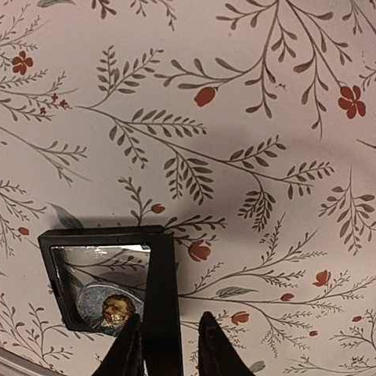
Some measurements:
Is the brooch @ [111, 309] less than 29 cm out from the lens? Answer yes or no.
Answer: Yes.
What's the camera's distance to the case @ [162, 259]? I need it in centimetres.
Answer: The distance from the camera to the case @ [162, 259] is 11 cm.
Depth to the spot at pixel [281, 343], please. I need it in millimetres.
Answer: The camera sees the spot at pixel [281, 343] at a depth of 160 mm.
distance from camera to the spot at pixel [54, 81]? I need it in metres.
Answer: The spot at pixel [54, 81] is at a depth of 0.12 m.
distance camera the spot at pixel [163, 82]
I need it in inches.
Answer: Along the camera's viewing axis, the spot at pixel [163, 82] is 5 in out.
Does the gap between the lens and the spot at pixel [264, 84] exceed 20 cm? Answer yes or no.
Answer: No.
